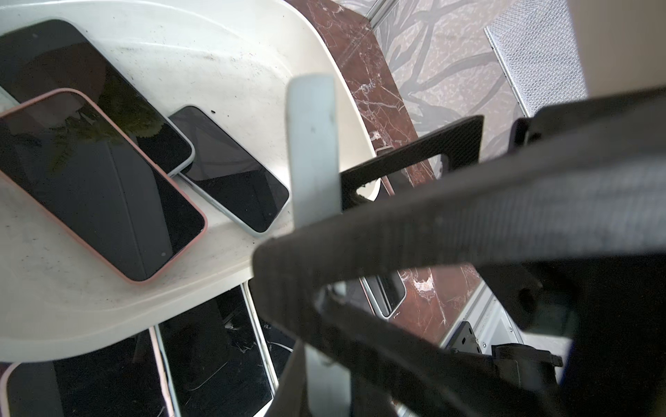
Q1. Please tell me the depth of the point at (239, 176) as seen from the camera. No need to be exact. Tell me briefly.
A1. Maybe 10 in.

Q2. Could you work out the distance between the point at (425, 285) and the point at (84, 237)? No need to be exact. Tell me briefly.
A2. roughly 18 in

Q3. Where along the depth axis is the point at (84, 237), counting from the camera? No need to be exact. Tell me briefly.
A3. About 7 in.

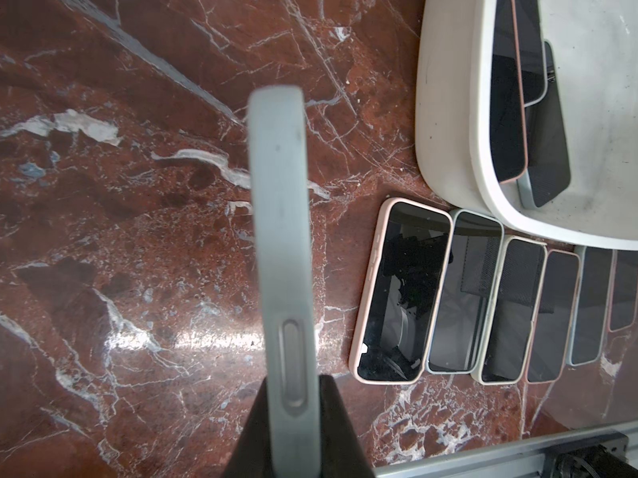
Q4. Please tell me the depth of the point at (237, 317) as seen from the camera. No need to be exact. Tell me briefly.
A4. Maybe 8 in.

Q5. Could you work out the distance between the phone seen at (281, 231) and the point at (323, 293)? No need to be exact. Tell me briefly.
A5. roughly 7 in

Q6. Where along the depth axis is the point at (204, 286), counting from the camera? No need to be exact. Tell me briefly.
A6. About 7 in.

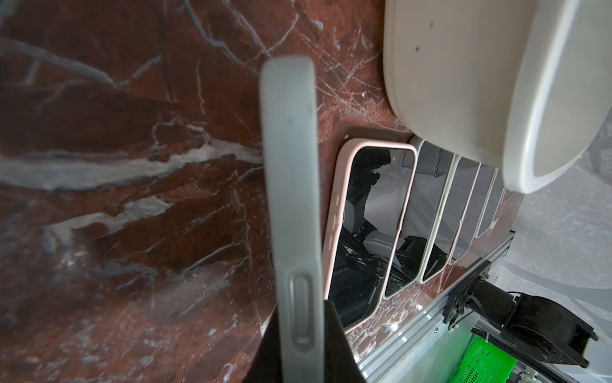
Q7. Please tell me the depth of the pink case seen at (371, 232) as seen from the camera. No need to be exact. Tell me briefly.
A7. Maybe 6 in.

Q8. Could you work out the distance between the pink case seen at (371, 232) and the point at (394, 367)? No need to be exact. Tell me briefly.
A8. roughly 12 in

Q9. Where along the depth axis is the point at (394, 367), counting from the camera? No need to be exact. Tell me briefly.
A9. About 13 in.

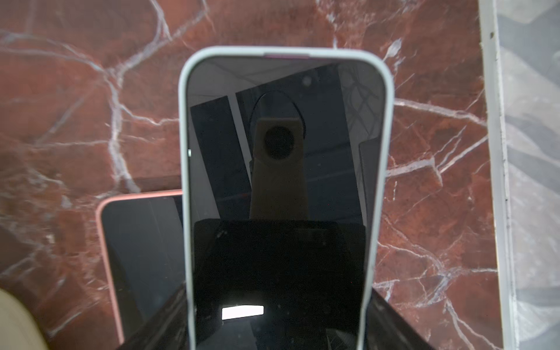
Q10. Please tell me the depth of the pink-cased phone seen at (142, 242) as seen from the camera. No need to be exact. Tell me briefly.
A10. Maybe 6 in.

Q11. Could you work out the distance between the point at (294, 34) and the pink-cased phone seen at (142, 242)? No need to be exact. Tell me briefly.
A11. roughly 7 in

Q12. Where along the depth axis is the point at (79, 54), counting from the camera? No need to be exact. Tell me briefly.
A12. About 5 in.

